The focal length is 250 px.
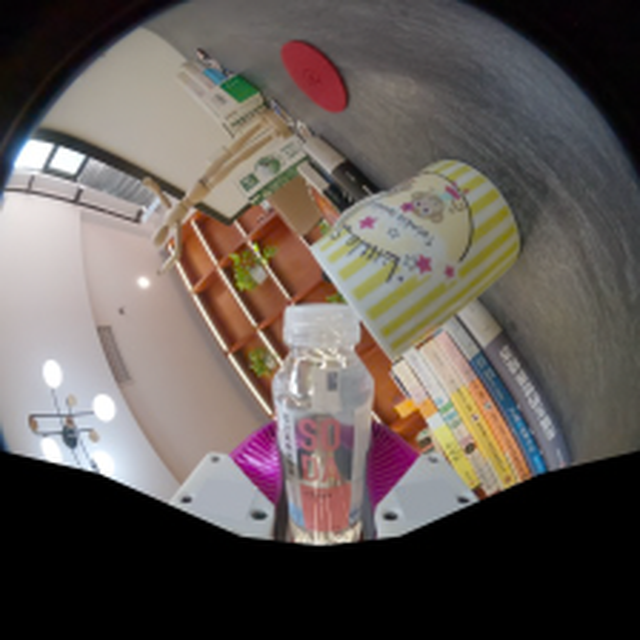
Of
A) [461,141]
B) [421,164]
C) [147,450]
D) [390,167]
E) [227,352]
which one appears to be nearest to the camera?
[461,141]

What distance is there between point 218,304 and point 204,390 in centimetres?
101.7

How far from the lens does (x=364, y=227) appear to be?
0.105m

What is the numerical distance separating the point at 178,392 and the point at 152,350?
0.435 meters

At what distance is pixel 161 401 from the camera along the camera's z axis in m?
1.545

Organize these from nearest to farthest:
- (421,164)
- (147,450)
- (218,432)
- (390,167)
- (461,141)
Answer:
(461,141)
(421,164)
(390,167)
(147,450)
(218,432)

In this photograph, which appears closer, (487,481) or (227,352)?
(487,481)

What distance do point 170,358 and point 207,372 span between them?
414 millimetres

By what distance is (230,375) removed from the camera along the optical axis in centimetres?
243.6

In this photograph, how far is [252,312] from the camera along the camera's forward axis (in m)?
2.465

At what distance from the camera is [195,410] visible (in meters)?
1.794

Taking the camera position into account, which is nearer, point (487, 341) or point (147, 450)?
point (487, 341)

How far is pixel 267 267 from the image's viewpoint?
7.477ft

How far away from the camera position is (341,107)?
0.138m

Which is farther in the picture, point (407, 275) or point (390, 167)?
point (390, 167)

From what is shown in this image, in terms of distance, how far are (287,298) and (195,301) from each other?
1.064m

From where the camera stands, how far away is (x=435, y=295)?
0.098 meters

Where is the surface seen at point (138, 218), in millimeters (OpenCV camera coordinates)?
(-2283, -1248, 2277)

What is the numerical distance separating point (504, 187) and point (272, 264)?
2.507 meters

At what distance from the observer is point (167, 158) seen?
0.650 metres

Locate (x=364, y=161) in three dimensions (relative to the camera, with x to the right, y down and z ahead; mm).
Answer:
(42, -154, 207)

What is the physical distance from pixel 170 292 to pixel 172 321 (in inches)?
16.65

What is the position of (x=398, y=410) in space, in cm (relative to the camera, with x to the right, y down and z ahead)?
(73.7, 87.5, 220.2)
